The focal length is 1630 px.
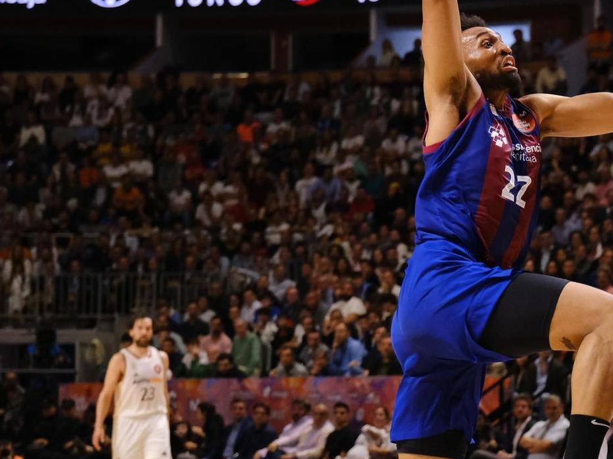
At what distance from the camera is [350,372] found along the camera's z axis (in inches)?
702

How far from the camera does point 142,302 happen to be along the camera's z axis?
79.5 feet

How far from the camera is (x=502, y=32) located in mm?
29810

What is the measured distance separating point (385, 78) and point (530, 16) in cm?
336

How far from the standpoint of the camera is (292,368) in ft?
59.4

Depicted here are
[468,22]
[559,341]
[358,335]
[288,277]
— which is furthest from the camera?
[288,277]

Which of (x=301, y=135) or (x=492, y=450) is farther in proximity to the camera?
(x=301, y=135)

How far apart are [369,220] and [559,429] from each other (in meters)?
9.49

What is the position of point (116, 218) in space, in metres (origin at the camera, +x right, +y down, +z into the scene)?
(-3.01, -0.17, 26.22)

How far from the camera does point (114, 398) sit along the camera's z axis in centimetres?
1711

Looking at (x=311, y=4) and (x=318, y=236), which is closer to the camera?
(x=318, y=236)

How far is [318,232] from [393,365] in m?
7.26

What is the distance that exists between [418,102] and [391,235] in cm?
504

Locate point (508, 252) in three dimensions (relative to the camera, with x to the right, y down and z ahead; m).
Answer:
(0.66, 0.08, 5.32)

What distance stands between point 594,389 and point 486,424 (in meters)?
11.0

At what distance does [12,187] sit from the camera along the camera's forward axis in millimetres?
26911

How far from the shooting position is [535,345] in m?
4.87

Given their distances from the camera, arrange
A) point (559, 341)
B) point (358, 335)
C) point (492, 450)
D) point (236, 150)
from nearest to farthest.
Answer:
point (559, 341) < point (492, 450) < point (358, 335) < point (236, 150)

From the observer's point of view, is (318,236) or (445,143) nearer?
(445,143)

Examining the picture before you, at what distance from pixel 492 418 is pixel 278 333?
481 cm

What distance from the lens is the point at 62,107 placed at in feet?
96.3

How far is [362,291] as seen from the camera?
2068 cm

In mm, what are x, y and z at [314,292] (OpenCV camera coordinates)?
(103, 803, 20762)
